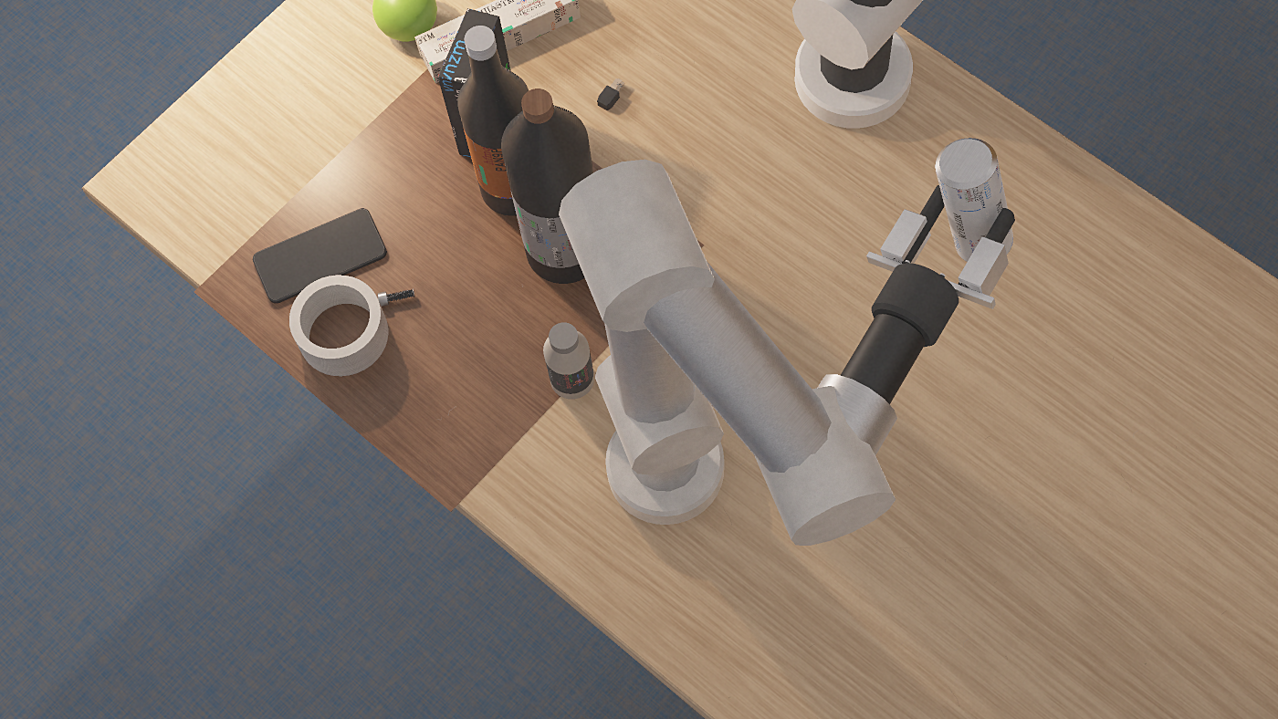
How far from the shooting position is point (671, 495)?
1.90 m

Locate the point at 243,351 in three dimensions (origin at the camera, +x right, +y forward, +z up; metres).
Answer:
(-0.615, 2.864, 0.012)

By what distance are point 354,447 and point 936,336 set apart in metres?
1.40

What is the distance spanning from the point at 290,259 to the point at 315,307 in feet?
0.25

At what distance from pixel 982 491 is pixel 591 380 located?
0.43 metres

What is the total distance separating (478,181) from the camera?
204.3 centimetres

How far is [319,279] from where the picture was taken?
200.3cm

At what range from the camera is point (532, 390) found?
1990mm

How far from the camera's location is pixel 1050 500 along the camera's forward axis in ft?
6.27

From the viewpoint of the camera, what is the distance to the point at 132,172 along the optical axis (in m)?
2.12

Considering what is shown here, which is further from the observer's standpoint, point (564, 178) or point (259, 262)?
point (259, 262)

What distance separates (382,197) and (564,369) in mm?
343

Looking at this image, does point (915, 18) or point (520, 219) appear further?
point (915, 18)

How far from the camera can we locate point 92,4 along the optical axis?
314.0 cm

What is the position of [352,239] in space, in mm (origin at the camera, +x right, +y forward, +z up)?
(-321, 2066, 135)

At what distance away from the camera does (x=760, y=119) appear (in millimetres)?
2112

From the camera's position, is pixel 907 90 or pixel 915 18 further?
pixel 915 18
